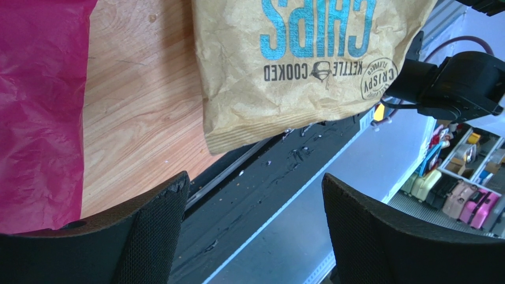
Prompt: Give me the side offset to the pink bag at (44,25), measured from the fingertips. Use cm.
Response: Looks like 9.5 centimetres left.

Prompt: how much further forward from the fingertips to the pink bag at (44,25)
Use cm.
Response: 3.3 centimetres ahead.

